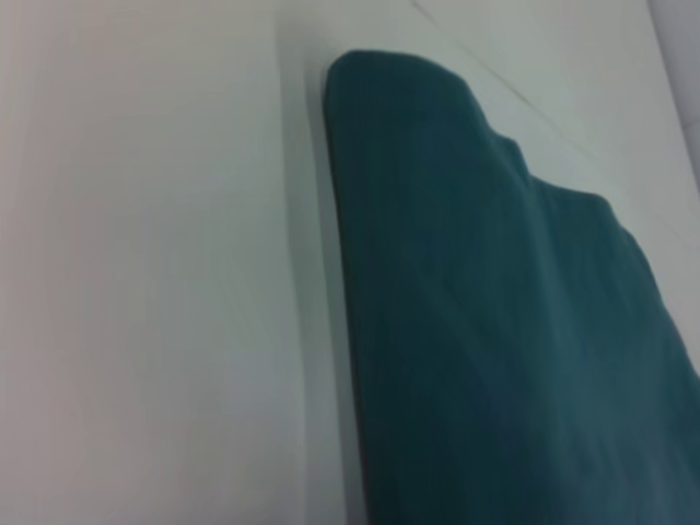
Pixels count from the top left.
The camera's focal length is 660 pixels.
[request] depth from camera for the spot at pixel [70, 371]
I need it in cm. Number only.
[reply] 15.0
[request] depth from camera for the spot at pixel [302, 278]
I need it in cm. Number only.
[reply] 21.9
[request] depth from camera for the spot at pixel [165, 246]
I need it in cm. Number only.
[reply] 18.1
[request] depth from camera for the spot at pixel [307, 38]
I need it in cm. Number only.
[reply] 26.7
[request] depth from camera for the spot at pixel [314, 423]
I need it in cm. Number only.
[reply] 20.3
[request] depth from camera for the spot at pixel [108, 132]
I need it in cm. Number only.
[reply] 17.8
